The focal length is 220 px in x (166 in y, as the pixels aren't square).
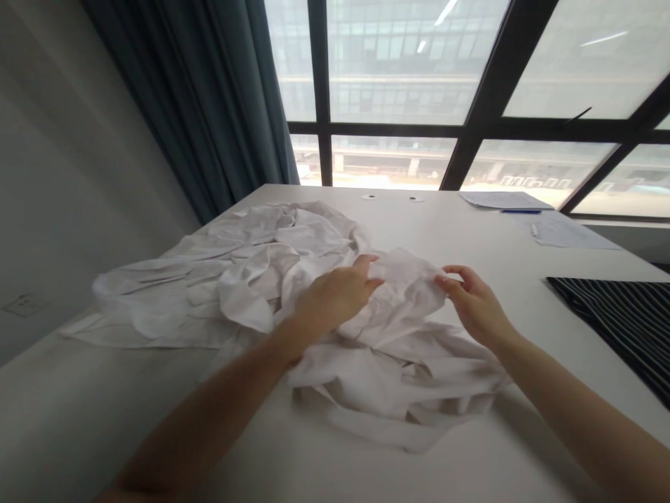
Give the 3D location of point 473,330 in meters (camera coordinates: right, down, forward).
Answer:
(0.164, 0.124, 0.248)

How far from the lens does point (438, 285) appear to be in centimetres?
26.8

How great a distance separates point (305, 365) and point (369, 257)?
0.17m

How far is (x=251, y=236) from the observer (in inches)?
23.48

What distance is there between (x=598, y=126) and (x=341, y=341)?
5.968ft

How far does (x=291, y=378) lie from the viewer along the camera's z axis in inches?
7.79

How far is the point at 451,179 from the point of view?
1269mm

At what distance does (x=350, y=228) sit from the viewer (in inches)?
25.02

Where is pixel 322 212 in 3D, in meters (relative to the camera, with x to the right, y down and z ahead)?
(-0.037, -0.159, 0.670)

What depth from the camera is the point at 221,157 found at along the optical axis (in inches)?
46.68

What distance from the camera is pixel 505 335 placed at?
0.727 feet

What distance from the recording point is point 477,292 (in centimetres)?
25.5

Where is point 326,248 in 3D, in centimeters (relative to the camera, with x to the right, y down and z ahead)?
(-1.7, -1.0, 51.9)

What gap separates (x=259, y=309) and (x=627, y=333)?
23.07 inches

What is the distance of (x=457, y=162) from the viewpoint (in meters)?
1.21
